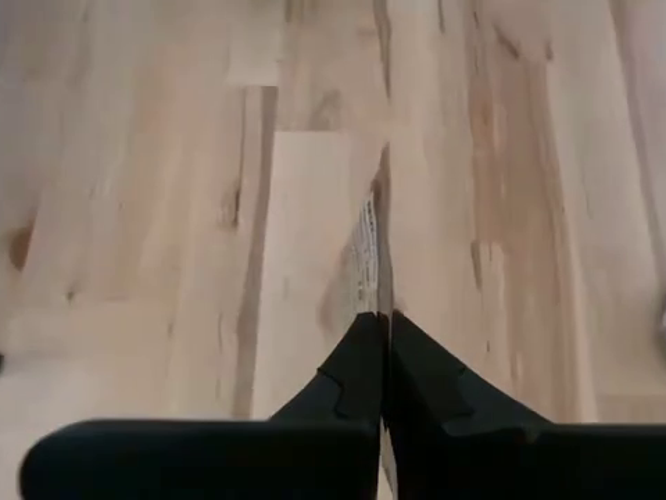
Depth of point 49,289 from the viewer? I need it in mm. Format: JSON -> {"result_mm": 245}
Compare the depth of point 308,45 and point 595,321. Which is farther? Format: JSON -> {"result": "point 308,45"}
What's the distance from my viewpoint to point 96,264? I need it in mm. Format: JSON -> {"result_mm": 249}
Give me the range from the camera to point 260,285. I need it in mm. Format: JSON -> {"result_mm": 247}
Could you estimate how far point 525,43 is from the camera? I need it in mm. Format: JSON -> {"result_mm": 296}
